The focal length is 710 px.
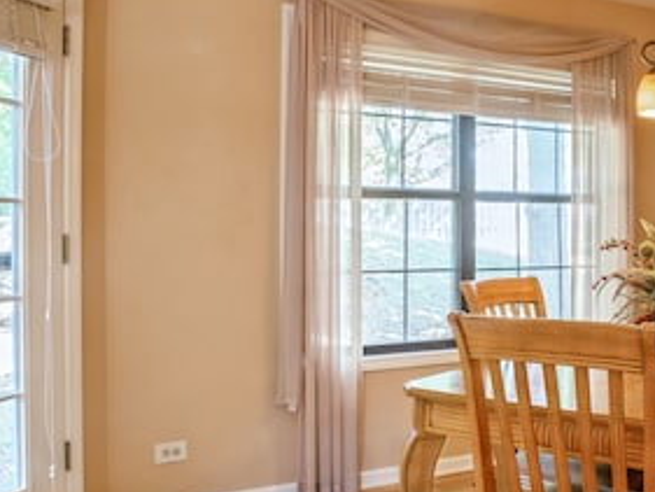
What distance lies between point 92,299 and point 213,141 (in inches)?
31.8

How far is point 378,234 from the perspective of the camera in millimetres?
3573

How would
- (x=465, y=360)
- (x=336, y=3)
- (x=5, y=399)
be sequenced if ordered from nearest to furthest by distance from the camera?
(x=465, y=360) < (x=5, y=399) < (x=336, y=3)

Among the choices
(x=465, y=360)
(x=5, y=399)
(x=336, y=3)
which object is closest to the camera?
(x=465, y=360)

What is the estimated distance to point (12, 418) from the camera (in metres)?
2.80

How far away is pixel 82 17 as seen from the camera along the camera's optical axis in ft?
9.88

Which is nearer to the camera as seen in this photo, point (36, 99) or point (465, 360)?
point (465, 360)

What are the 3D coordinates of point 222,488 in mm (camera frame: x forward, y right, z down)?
(3283, -430, 1062)

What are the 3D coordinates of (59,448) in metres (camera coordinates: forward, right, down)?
(2.94, -0.97, 0.76)

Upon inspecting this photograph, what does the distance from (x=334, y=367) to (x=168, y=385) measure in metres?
0.69

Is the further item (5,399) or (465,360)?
(5,399)

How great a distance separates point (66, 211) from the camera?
9.69ft

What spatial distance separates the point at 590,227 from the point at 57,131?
257 cm

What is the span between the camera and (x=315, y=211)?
3240 mm

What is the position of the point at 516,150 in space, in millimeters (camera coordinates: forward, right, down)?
(3831, 1049, -531)

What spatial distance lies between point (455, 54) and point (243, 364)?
178 centimetres

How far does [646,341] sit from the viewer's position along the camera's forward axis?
129 cm

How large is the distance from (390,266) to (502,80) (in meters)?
1.13

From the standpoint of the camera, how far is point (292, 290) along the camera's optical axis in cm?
324

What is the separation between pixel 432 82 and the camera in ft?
11.5

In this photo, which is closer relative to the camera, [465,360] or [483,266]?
[465,360]

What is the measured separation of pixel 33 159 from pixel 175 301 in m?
0.78

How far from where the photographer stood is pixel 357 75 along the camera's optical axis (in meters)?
3.31
